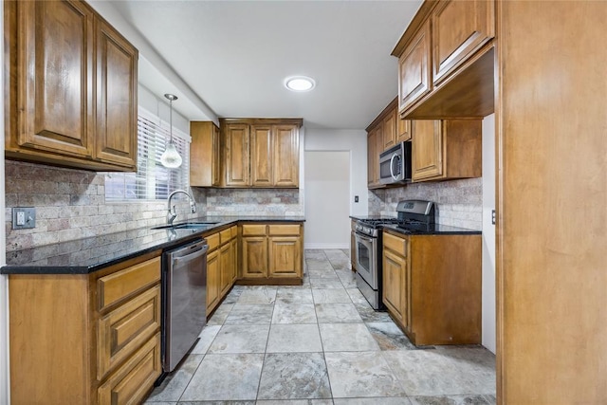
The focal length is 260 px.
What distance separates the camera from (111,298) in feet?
3.84

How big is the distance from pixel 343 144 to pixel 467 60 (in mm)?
3202

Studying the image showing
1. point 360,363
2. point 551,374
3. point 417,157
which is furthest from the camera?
point 417,157

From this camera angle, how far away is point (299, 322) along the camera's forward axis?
2.43m

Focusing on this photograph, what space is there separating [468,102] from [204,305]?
8.21 feet

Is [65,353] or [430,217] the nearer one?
[65,353]

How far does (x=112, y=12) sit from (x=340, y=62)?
63.1 inches

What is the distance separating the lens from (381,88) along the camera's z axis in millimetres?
2766

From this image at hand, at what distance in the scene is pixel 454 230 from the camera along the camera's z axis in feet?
6.93

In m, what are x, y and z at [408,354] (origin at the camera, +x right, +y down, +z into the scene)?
(0.79, 1.14, 1.95)

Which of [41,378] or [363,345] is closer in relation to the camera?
[41,378]

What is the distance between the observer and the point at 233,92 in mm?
2848

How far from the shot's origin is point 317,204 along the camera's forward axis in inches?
248

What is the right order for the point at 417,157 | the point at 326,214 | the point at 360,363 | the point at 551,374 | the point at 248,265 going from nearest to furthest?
1. the point at 551,374
2. the point at 360,363
3. the point at 417,157
4. the point at 248,265
5. the point at 326,214

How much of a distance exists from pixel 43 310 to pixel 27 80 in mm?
968

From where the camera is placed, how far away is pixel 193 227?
2.88 metres

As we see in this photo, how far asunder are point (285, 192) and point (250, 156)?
801 millimetres

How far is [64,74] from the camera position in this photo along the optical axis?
125 cm

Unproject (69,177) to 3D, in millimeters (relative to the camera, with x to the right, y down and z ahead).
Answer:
(-1497, -158, 1654)

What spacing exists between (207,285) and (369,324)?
1550mm

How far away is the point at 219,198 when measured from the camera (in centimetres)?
413

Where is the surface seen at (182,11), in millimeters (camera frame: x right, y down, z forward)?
(-751, -1184, 1604)
